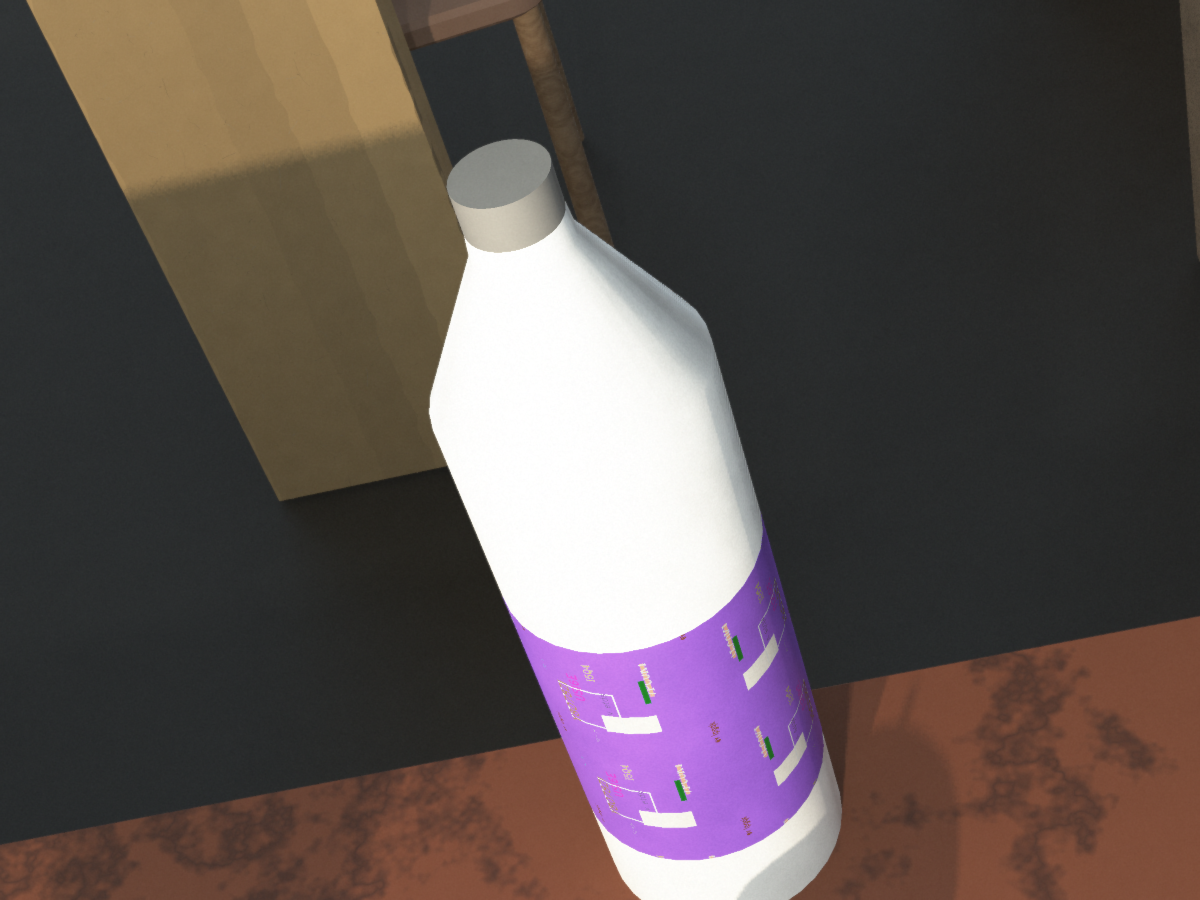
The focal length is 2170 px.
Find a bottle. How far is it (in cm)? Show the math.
Location: (629, 545)
Opposite edges: (490, 564), (753, 489)
Size in the image = √((753 - 490)² + (564 - 489)²) = 273 px
Physical size ≈ 8.5 cm
Depth = focal length × physical size / size in the image = 2170 × 8.5 / 273 = 67.6 cm
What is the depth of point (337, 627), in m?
2.170
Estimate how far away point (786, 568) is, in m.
2.080
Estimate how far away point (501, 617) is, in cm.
212.5
